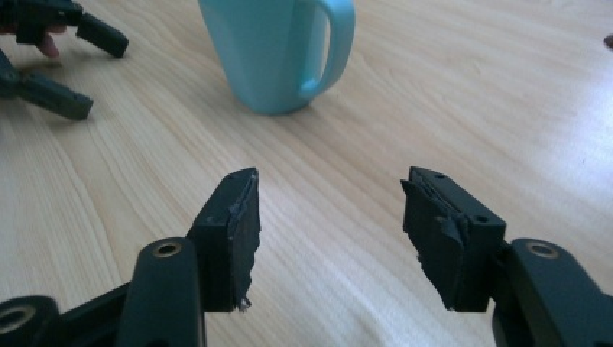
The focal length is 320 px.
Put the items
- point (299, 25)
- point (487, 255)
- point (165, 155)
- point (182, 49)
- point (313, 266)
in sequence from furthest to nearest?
point (182, 49) → point (165, 155) → point (299, 25) → point (313, 266) → point (487, 255)

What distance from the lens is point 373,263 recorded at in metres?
0.165

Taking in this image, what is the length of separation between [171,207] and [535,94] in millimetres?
280

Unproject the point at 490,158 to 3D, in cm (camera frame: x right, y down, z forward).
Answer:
(12.2, -1.0, 20.6)

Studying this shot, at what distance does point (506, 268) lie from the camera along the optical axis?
6.7cm

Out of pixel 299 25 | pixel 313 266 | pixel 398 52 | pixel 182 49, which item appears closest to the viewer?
pixel 313 266

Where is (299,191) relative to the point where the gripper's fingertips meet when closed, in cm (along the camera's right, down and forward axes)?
(-1.3, 0.5, 8.4)

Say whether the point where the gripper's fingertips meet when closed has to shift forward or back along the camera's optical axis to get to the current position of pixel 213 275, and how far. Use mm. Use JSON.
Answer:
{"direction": "back", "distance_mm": 40}

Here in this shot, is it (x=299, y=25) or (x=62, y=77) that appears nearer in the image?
(x=299, y=25)

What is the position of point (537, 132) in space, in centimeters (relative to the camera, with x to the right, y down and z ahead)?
(16.2, -2.9, 21.9)

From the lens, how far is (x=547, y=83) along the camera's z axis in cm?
25.3

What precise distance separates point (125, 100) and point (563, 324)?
0.991 feet

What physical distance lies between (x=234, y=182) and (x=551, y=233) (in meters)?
0.176

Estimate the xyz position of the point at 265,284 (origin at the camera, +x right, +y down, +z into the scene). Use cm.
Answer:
(-2.1, 5.7, 16.0)

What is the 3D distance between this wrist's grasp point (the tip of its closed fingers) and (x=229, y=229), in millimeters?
49

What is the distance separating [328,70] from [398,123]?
71 mm

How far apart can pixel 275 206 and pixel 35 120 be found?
0.219m

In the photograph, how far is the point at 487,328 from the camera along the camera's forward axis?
0.468 feet

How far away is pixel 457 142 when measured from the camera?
21.6 cm

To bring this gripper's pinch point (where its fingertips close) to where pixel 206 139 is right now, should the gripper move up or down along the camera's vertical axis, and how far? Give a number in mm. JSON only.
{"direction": "up", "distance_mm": 31}

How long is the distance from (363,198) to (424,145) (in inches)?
2.49

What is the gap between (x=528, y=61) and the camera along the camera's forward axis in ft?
0.896

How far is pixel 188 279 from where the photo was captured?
0.057 meters

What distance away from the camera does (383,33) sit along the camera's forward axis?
0.313m

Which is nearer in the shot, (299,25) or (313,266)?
(313,266)

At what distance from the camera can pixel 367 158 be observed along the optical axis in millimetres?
211

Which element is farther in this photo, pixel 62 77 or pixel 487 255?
pixel 62 77
